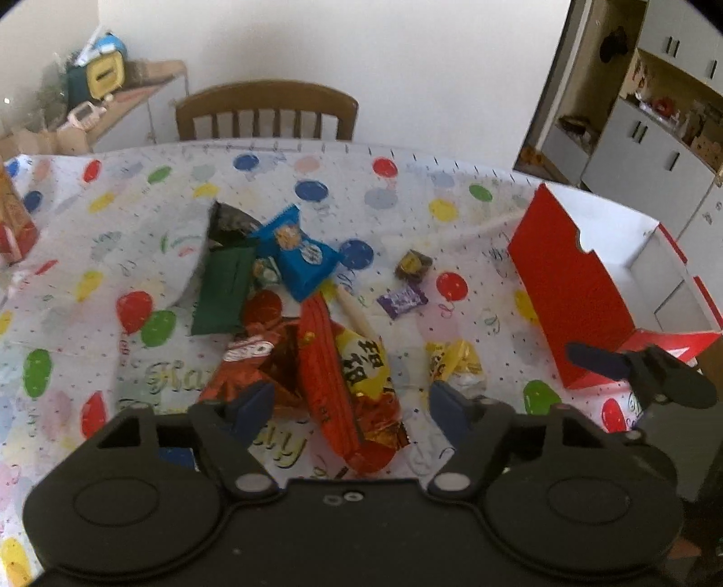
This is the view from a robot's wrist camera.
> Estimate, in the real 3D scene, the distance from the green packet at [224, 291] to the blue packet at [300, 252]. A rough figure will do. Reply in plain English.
Around 8 cm.
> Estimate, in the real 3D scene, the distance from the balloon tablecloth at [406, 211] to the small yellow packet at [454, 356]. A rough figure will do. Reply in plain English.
Around 23 cm.
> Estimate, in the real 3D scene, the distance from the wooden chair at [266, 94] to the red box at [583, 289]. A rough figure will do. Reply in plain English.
Around 76 cm.
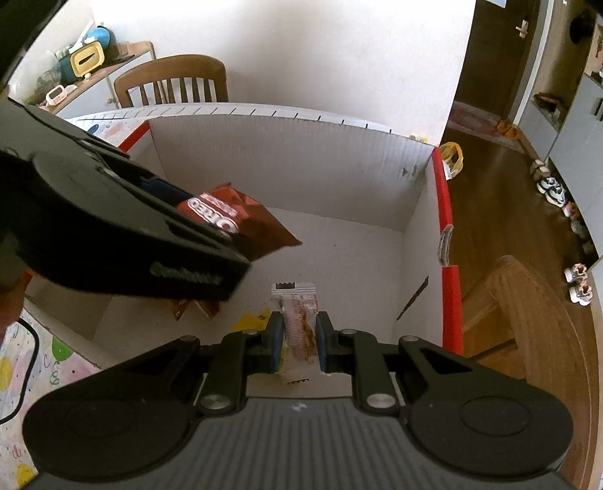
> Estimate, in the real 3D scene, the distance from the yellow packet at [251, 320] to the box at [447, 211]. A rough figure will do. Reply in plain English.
Around 17 cm.
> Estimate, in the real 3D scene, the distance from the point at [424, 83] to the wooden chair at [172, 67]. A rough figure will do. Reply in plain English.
Around 87 cm.
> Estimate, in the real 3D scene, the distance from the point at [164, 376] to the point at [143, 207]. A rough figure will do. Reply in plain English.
Around 5 cm.
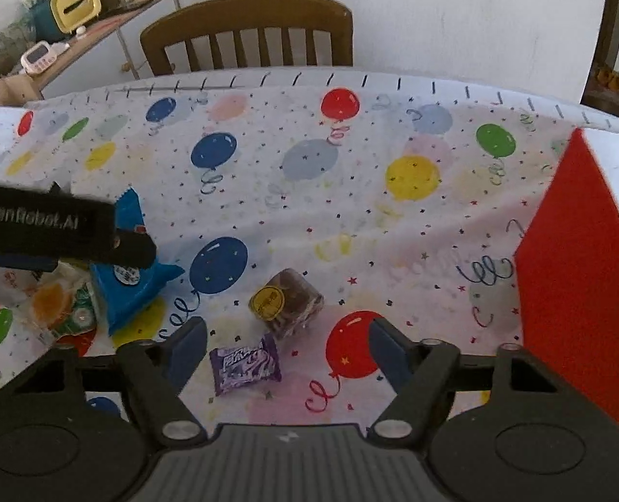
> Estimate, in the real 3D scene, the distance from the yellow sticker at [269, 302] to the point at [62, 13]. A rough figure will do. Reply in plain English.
Around 97 cm.
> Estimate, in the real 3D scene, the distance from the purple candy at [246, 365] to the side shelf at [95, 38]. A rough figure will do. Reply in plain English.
Around 82 cm.
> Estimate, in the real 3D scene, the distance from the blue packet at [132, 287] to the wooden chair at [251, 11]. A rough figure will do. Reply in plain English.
Around 61 cm.
